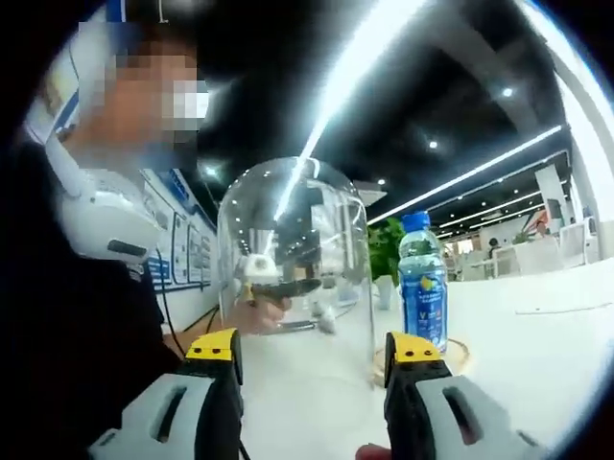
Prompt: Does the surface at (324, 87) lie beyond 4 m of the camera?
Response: No

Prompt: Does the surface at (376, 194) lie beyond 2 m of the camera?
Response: Yes

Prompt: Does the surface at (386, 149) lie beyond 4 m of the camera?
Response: No

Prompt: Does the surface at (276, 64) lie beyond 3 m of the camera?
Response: No

